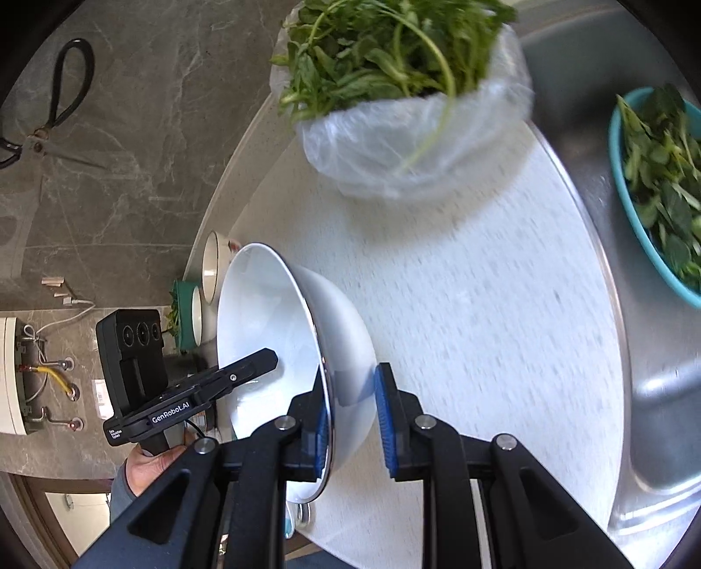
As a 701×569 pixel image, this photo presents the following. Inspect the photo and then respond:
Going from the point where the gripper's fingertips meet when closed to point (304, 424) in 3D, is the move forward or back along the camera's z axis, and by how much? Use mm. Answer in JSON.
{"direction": "back", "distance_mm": 48}

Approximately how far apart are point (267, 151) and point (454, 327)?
0.336m

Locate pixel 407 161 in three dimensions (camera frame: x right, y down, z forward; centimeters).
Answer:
(3.0, -7.6, 12.9)

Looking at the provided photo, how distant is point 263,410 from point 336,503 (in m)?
0.164

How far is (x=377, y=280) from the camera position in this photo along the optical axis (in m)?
0.209

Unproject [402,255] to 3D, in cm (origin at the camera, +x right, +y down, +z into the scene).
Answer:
(3.7, -3.3, 19.1)

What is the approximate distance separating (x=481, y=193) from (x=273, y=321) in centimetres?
18.0

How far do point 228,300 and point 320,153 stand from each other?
0.437ft

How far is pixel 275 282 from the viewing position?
0.190 metres

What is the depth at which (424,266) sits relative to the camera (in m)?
0.179

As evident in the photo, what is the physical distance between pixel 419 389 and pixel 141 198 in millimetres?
492

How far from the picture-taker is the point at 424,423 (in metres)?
0.077

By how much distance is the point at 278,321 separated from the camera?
21.0 centimetres

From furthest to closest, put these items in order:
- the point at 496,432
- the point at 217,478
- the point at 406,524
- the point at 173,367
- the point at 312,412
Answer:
the point at 173,367 → the point at 406,524 → the point at 496,432 → the point at 312,412 → the point at 217,478

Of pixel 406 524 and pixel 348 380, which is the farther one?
pixel 406 524

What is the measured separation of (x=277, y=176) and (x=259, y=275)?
217mm

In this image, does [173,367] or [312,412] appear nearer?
[312,412]

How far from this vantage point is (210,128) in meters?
0.266

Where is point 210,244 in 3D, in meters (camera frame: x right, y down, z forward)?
(-0.238, -0.097, 0.403)

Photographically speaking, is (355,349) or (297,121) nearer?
(355,349)

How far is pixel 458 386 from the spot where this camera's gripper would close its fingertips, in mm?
79

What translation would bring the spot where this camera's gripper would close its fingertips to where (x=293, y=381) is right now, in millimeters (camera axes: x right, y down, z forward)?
(-49, 29, 82)

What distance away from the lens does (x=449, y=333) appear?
16.7 cm

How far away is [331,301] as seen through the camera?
0.414 feet

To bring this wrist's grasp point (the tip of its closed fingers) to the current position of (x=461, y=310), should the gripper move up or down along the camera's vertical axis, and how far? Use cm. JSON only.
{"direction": "up", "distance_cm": 3.1}

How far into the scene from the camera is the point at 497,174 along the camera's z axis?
135 mm

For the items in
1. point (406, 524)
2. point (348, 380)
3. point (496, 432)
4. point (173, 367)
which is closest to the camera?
point (348, 380)
